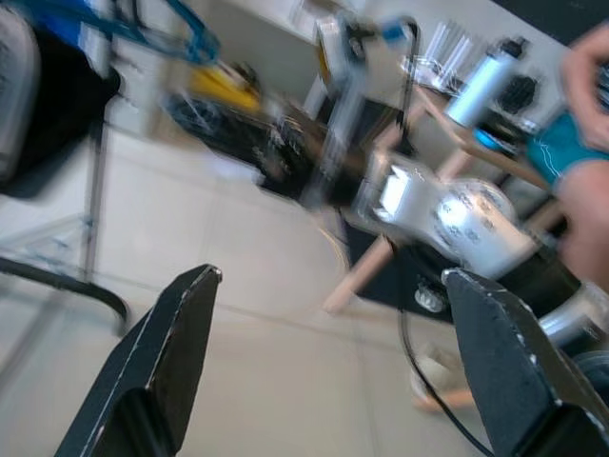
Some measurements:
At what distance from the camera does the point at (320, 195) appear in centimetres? 25.4
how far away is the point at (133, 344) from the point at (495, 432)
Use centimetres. 7.4
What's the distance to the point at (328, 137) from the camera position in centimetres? 24.5
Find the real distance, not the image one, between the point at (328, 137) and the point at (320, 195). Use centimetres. 3.8
